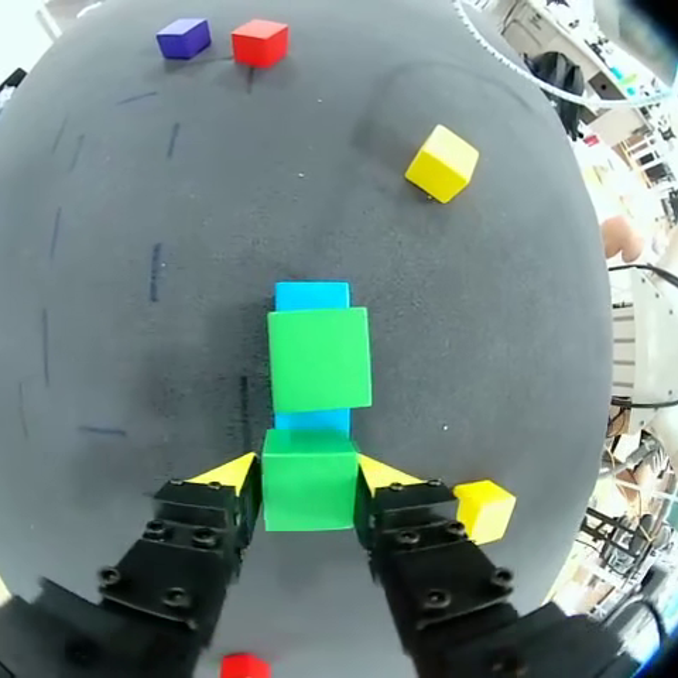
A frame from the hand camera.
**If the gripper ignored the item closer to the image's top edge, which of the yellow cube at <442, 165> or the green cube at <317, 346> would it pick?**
the green cube

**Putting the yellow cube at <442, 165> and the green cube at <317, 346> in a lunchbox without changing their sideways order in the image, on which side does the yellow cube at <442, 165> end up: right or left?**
right

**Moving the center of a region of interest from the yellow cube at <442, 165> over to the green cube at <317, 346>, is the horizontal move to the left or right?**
left

